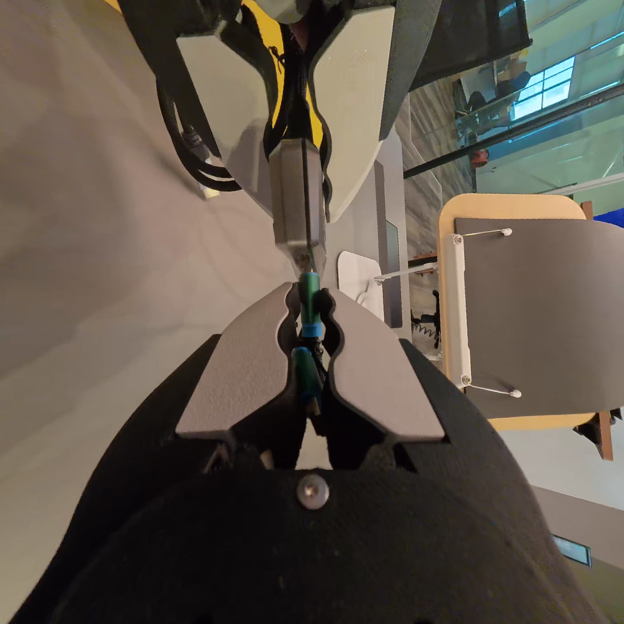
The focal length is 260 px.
depth excess of the spot at pixel x=528, y=190 over the green hdmi plug located at x=309, y=300	434 centimetres
farthest of the spot at pixel x=149, y=157 and the spot at pixel x=568, y=247	the spot at pixel x=568, y=247
distance camera to the grey cloth-covered table located at x=101, y=236	20 centimetres
the spot at pixel x=496, y=335/the spot at pixel x=85, y=382 farther from lens	the spot at pixel x=496, y=335
the spot at pixel x=548, y=109 to the grey cloth-covered table located at x=101, y=236 dist	666 centimetres
viewer distance to the spot at pixel x=548, y=109	432 centimetres
